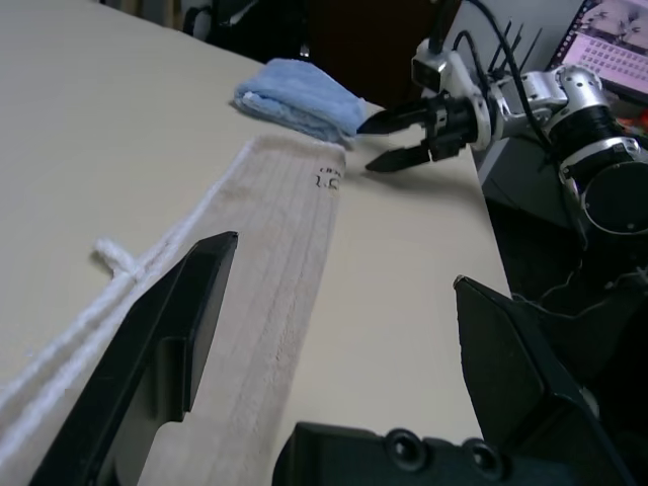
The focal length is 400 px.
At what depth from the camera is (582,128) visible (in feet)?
1.20

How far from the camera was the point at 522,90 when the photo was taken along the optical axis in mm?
380

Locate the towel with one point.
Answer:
[272,253]

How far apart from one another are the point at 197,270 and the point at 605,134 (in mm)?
396

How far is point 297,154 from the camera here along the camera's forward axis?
1.490ft

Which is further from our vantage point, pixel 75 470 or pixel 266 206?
pixel 266 206

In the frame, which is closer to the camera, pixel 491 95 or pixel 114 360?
pixel 114 360

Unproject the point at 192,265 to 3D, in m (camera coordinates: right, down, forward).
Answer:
(-0.032, 0.005, 0.098)

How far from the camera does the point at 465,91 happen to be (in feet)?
1.26

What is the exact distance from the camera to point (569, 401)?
0.08 metres

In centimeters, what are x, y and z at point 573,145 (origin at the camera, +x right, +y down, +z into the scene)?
(23.3, -9.3, 37.1)

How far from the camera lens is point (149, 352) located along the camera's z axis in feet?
0.24

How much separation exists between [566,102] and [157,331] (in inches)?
16.81

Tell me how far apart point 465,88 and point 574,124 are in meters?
0.11

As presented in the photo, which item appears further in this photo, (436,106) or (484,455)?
(436,106)

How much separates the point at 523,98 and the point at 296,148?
24.0cm

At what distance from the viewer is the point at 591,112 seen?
0.36 meters

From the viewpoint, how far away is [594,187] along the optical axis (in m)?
0.35
